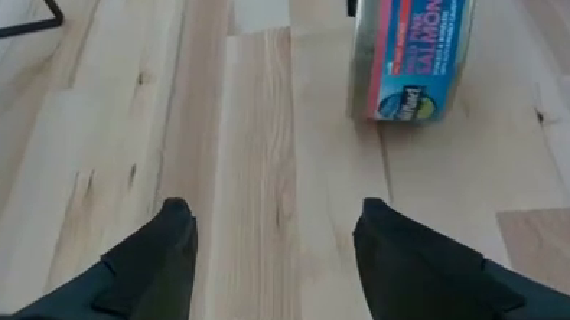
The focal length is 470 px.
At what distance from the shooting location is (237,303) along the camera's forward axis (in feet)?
0.690

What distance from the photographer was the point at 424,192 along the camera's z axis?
22.8 centimetres

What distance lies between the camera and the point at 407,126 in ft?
0.824

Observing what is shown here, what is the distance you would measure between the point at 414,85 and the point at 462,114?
0.060 meters

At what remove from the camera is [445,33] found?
19.2 cm

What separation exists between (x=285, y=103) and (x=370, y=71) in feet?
0.256

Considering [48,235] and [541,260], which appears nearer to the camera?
[541,260]

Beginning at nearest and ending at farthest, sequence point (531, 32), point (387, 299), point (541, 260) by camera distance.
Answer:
point (387, 299)
point (541, 260)
point (531, 32)

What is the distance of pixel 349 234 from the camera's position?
222 millimetres

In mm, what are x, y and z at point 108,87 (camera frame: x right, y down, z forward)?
(-120, -49, 305)

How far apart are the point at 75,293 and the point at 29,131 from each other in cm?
27.3

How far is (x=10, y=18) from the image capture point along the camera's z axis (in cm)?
37.6

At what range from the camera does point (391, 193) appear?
9.06 inches

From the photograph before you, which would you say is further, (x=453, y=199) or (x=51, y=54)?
(x=51, y=54)

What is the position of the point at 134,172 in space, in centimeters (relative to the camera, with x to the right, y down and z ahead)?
(-8.6, 0.7, 26.0)

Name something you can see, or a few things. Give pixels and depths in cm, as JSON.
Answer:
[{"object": "table", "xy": [269, 254], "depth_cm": 22.1}]

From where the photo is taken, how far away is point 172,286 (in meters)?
0.080

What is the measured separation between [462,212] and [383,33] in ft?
0.290
